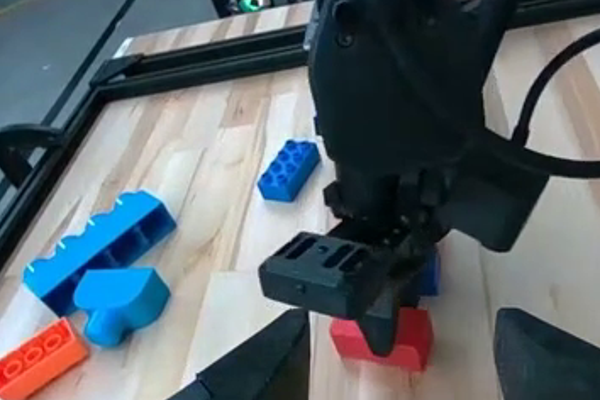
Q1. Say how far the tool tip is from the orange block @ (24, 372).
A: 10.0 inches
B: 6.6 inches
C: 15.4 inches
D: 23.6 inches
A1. C: 15.4 inches

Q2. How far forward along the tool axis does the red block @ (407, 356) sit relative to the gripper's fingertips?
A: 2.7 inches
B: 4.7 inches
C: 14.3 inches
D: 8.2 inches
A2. D: 8.2 inches

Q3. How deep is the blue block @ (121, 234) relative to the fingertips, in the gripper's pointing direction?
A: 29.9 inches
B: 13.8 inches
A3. B: 13.8 inches

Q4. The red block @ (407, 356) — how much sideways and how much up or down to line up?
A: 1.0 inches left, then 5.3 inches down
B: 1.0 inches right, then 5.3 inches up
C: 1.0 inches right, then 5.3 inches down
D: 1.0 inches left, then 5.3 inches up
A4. C: 1.0 inches right, then 5.3 inches down

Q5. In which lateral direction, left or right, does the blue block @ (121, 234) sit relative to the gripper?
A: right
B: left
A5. B: left

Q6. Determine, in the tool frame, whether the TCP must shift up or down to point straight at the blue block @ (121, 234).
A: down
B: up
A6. A: down

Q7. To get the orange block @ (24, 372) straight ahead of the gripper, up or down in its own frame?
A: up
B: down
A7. B: down

